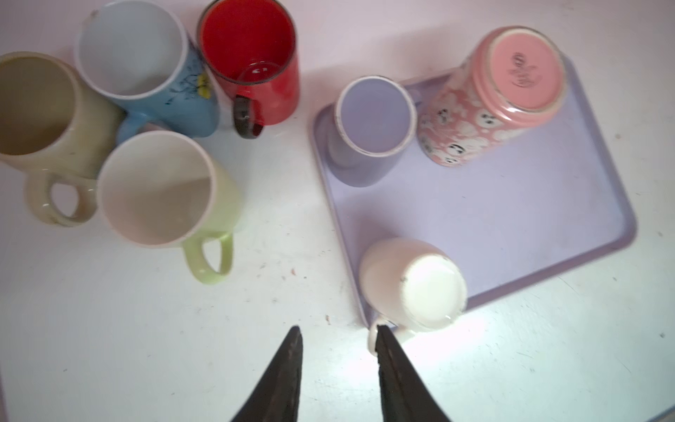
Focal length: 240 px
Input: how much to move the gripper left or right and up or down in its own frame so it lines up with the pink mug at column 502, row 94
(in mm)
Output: 135 millimetres to the right and 79 millimetres up
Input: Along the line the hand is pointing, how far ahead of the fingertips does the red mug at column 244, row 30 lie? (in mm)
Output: 235 millimetres
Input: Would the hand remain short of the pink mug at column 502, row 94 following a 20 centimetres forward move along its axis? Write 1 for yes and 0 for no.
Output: 0
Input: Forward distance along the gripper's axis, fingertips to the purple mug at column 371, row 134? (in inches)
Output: 6.1 inches
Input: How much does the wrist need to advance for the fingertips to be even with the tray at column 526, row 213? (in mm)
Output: 206 millimetres
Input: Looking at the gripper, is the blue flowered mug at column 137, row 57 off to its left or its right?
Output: Left
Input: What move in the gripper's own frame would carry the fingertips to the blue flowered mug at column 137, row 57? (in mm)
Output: 179 millimetres to the left, 105 millimetres up and 185 millimetres forward
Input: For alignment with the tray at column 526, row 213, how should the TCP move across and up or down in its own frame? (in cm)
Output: 24.6 centimetres to the right and 5.6 centimetres down
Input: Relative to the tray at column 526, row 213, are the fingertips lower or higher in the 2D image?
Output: Lower
